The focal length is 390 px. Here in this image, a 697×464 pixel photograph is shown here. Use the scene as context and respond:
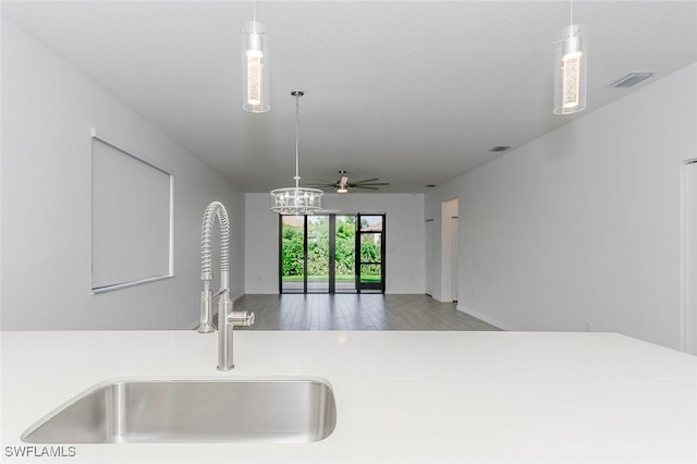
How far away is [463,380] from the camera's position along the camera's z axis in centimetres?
113

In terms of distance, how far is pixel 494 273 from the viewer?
6.36 meters

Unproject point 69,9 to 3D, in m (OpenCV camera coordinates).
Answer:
(-1.59, -1.27, 2.24)

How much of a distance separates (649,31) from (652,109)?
112cm

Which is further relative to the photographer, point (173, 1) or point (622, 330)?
point (622, 330)

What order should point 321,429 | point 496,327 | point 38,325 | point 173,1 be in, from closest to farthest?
1. point 321,429
2. point 173,1
3. point 38,325
4. point 496,327

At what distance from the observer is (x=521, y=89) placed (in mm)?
3473

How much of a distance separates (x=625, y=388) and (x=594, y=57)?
264 cm

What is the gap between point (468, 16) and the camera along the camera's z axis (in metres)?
2.32

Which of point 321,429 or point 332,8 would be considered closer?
point 321,429

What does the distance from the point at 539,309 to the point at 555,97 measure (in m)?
4.22

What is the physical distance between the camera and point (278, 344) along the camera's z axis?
1513 mm

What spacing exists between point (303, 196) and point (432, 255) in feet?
23.7

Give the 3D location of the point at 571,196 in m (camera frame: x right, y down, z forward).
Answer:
(2.51, -0.40, 4.45)

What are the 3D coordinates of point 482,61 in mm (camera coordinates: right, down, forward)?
(993, -1258, 2912)

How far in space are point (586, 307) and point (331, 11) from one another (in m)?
3.85

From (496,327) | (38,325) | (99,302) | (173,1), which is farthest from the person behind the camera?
(496,327)

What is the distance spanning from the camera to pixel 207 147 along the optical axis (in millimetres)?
5512

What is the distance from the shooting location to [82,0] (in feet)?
7.13

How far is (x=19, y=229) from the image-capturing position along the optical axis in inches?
95.5

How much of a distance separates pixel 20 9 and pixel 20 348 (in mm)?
1997

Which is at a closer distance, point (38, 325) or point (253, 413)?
point (253, 413)

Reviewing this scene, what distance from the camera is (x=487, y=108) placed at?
395cm
